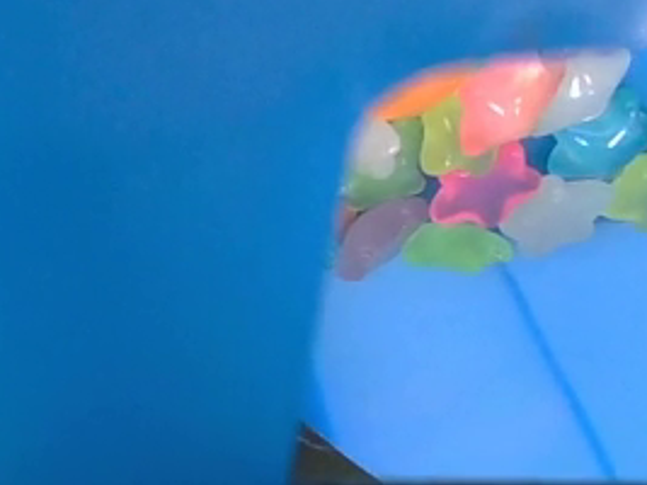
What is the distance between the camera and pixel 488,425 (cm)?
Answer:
17.3 centimetres
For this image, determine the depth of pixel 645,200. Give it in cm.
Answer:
20.4 centimetres
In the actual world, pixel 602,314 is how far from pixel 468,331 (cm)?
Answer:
2.7 centimetres
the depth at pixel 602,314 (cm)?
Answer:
19.2 centimetres
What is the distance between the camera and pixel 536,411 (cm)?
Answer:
17.7 centimetres
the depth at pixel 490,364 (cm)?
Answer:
18.1 centimetres
